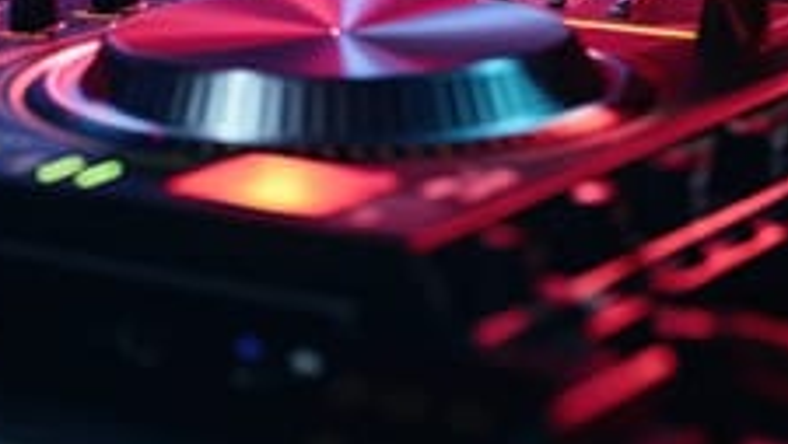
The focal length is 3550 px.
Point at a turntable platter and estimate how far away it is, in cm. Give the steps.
Position in the image: (334, 75)
Endpoints: (40, 75), (621, 75)
Size in the image = 621 - 40 = 581 px
True size: about 16.5 cm
Distance from the camera = focal length * true size / size in the image = 3550 * 16.5 / 581 = 100.8 cm
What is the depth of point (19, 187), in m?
0.938
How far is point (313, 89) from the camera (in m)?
0.985
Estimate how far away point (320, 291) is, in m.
0.890
